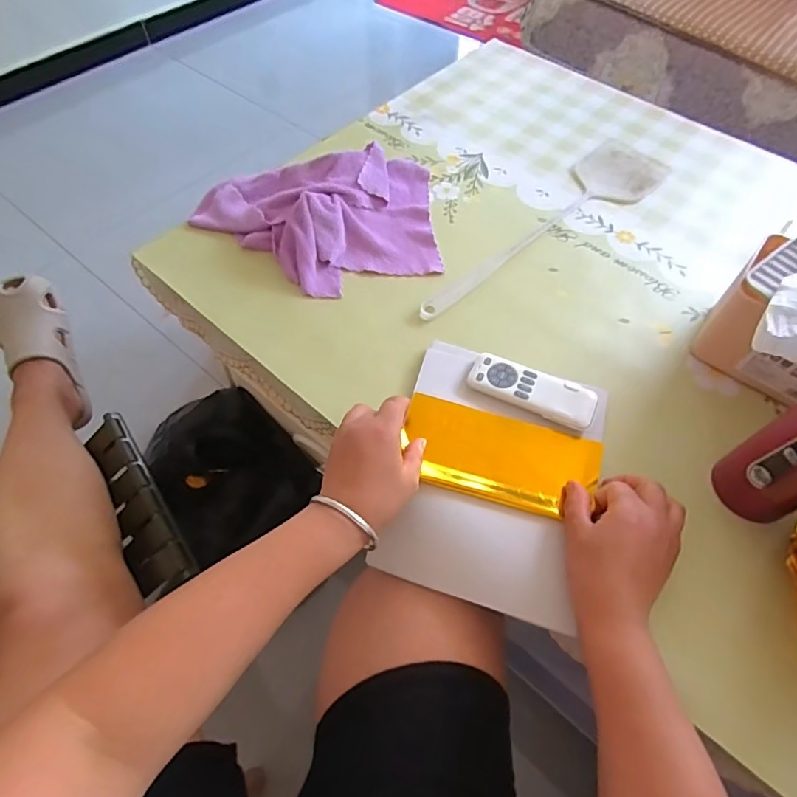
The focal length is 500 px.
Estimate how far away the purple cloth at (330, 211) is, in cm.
62.5
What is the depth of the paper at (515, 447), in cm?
48.0
